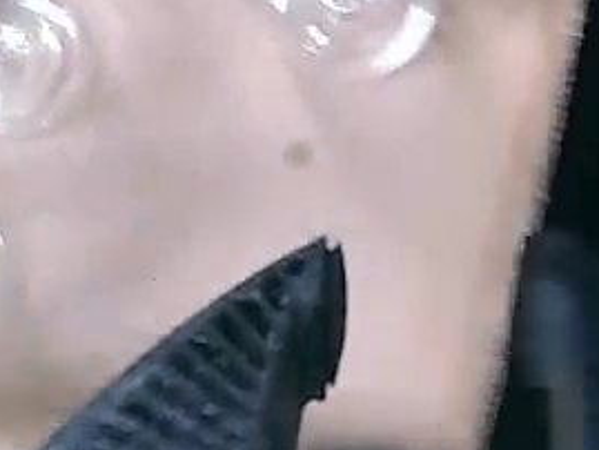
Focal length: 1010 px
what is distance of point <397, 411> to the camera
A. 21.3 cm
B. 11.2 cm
A. 21.3 cm
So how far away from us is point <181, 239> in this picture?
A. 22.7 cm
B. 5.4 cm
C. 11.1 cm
A. 22.7 cm
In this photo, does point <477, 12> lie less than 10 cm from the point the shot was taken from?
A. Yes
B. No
B. No
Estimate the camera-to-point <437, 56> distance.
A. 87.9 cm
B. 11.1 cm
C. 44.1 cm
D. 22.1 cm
D. 22.1 cm
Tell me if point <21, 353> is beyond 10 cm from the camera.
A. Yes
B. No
A. Yes
